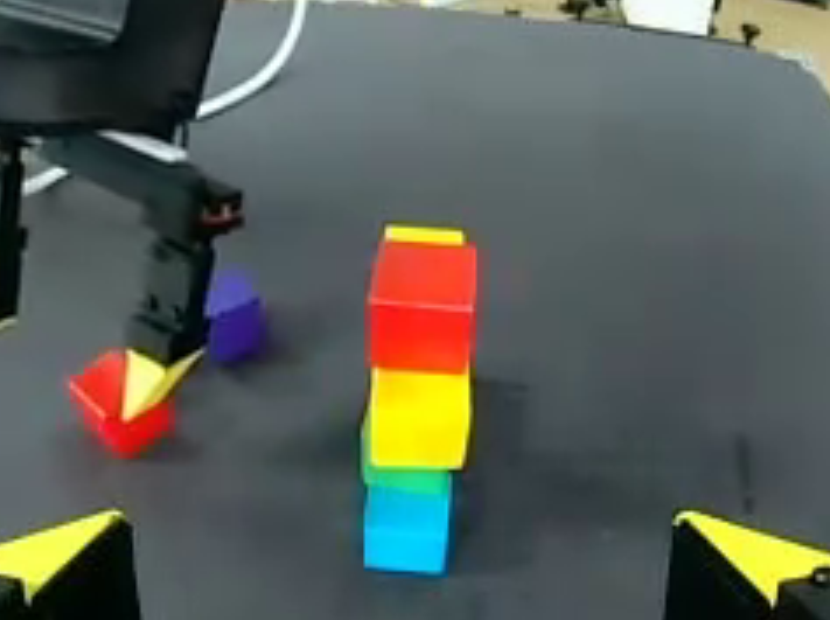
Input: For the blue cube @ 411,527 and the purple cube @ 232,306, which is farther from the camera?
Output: It would be the purple cube.
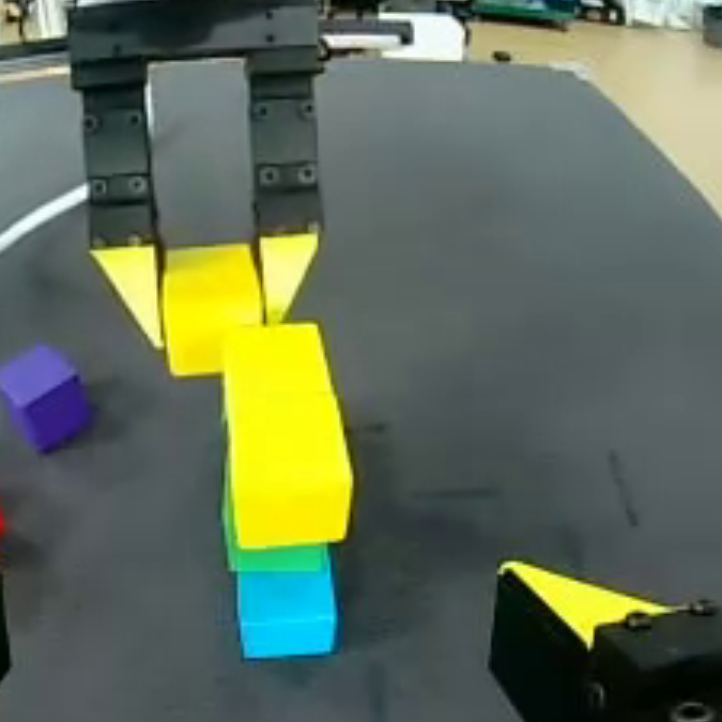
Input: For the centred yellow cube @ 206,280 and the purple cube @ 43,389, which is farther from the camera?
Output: It would be the purple cube.
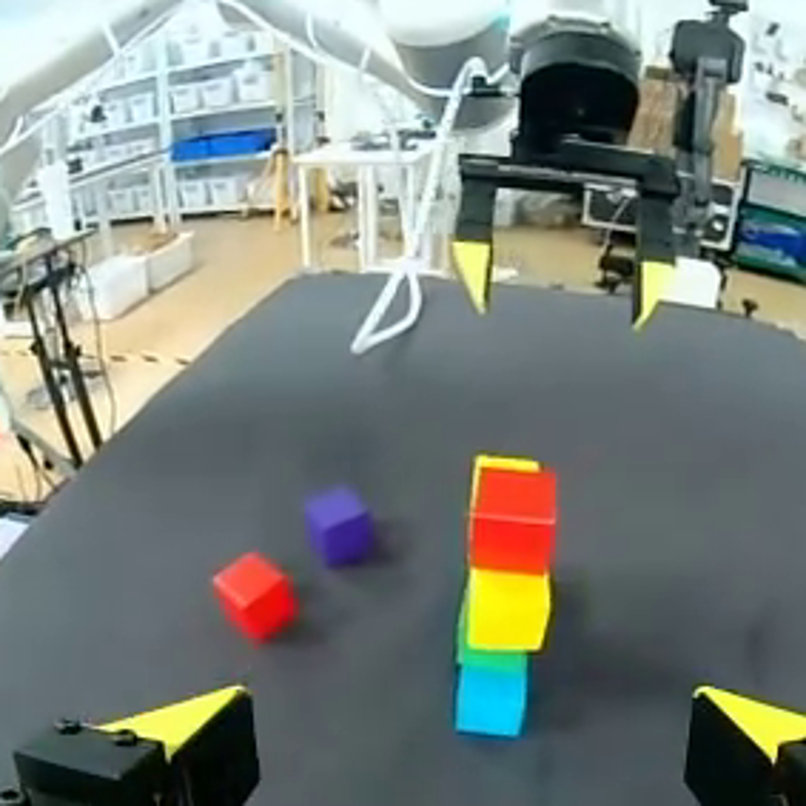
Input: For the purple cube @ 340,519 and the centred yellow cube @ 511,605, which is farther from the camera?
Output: It would be the purple cube.
